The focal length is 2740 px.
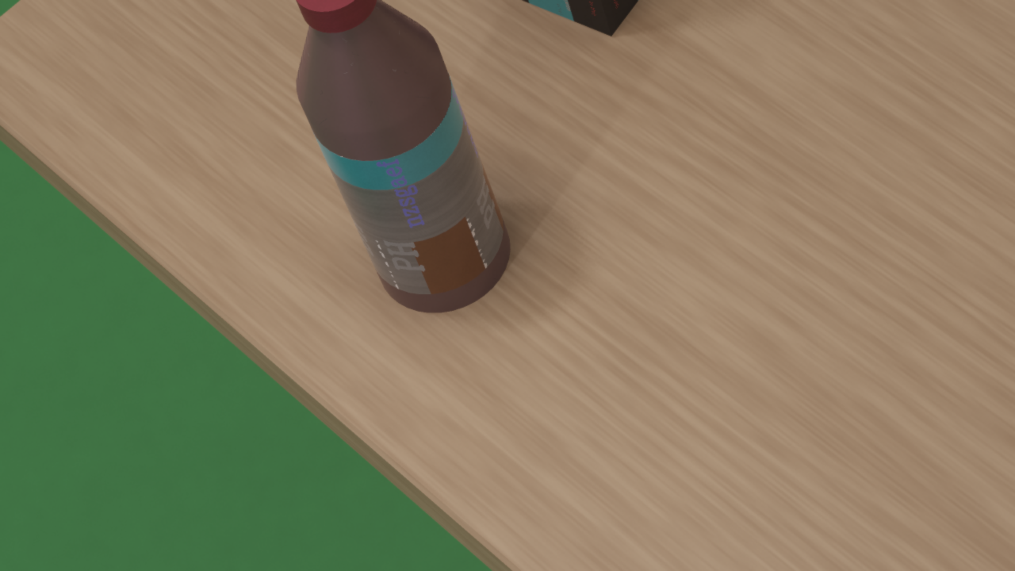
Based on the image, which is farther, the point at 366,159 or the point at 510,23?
the point at 510,23

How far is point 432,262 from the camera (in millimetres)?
1146

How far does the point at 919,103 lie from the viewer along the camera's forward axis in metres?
1.185

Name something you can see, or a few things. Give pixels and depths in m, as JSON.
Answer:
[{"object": "bottle", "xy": [401, 153], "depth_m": 1.085}]

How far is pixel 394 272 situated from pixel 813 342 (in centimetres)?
17.9

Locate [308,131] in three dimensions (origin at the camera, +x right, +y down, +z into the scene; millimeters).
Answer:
(-91, -70, 1248)

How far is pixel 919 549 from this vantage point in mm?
1068

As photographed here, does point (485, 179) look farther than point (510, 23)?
No

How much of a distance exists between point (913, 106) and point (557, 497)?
0.775ft

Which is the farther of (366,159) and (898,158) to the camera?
(898,158)

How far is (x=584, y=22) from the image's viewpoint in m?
1.245

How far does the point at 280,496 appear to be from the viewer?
2.262m

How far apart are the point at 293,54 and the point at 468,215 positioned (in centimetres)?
18.1

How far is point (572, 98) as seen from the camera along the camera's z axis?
1.226 meters

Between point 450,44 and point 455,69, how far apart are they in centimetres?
1.6

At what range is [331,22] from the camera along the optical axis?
103.8 centimetres

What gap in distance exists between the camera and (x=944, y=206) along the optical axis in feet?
3.782

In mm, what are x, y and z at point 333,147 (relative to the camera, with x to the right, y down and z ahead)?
(-69, -55, 1088)
